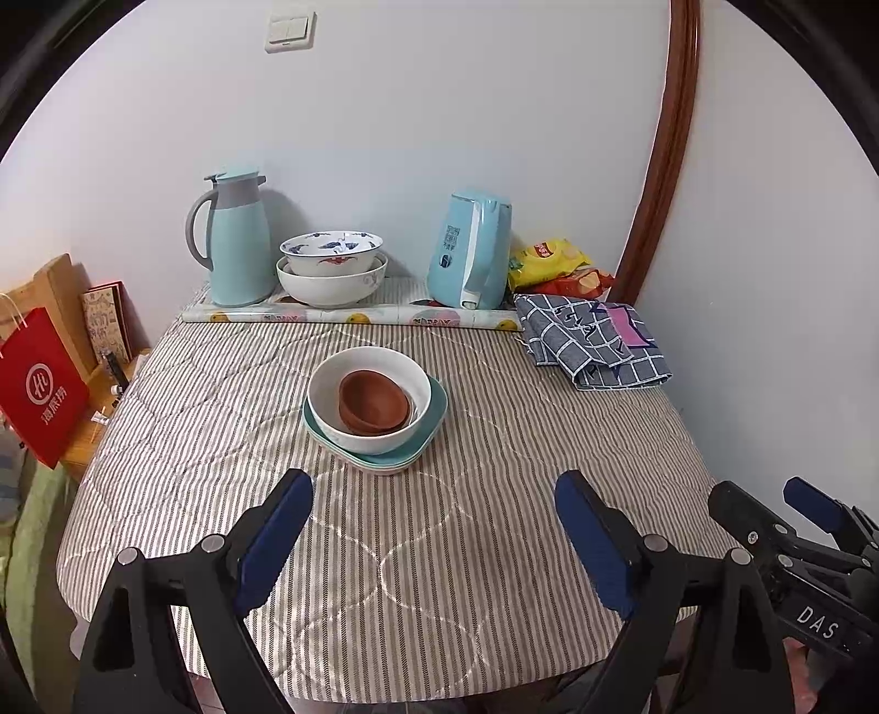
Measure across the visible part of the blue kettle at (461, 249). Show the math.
Real size ≈ 12.8 cm
Endpoints: (436, 244), (509, 259)
Size in the image = √((509 - 436)² + (259 - 244)²) = 75 px
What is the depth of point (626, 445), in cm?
41.1
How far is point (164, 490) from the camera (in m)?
0.269
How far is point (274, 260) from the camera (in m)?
0.609
